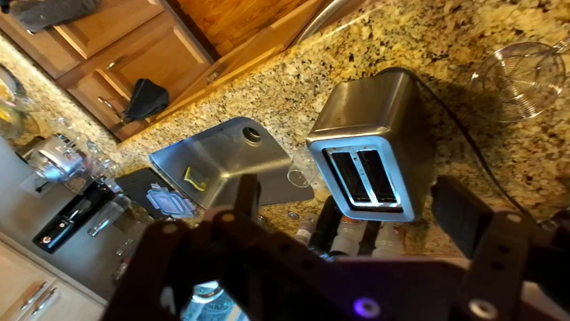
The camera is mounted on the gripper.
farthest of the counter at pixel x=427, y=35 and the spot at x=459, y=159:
The spot at x=459, y=159.
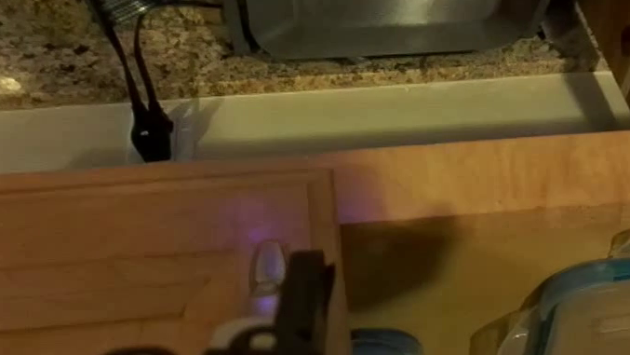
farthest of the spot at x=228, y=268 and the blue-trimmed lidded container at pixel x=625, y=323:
The blue-trimmed lidded container at pixel x=625, y=323.
